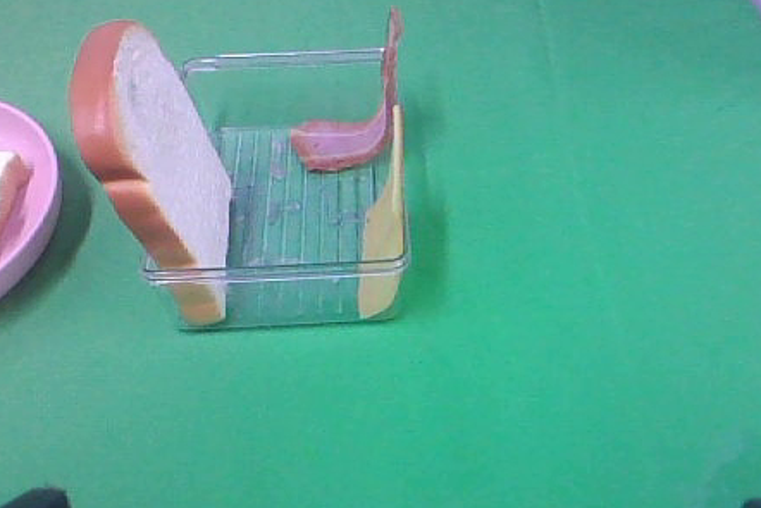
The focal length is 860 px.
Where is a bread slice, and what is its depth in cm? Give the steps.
Location: (138, 130)
Opposite edges: (91, 33), (203, 268)
Size in the image = sqrt((203 - 91)**2 + (268 - 33)**2) = 260 px
Real size ~ 11.8 cm
Depth = focal length * real size / size in the image = 860 * 11.8 / 260 = 39.0 cm
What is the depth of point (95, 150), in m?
0.373
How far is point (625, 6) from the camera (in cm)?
65.5
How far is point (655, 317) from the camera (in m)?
0.457
